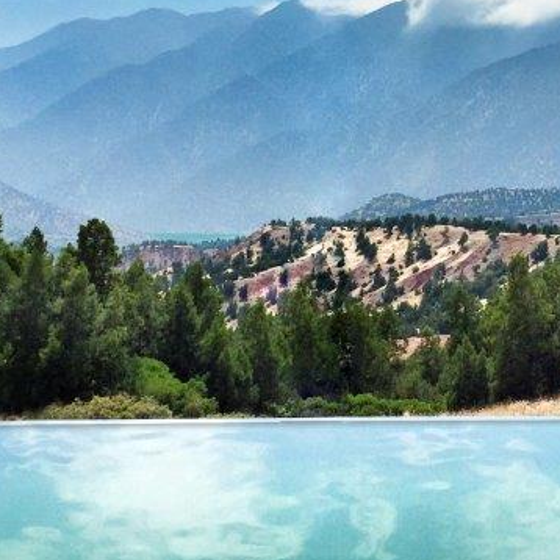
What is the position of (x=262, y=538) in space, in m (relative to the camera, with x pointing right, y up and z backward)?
(-0.11, -1.68, -7.15)

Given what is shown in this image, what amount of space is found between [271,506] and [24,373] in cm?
966

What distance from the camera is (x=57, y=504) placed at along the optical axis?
7995mm

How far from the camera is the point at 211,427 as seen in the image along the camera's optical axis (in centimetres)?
971

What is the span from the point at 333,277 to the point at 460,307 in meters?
51.8

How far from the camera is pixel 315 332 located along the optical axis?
22739 mm

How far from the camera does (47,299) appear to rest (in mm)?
16867

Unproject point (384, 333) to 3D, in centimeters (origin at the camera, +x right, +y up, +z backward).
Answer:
(251, -127, -2545)

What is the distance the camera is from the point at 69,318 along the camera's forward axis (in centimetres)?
1676

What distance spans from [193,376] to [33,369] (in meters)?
3.82

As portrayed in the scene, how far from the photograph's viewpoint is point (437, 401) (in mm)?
23142

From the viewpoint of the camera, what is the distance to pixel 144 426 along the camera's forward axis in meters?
9.70

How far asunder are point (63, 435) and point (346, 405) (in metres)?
12.0

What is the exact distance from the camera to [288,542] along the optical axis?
709 centimetres

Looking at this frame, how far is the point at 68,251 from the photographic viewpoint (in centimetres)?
2068

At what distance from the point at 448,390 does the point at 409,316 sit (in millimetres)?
34325

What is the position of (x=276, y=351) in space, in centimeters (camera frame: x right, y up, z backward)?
(-6, -138, -2120)
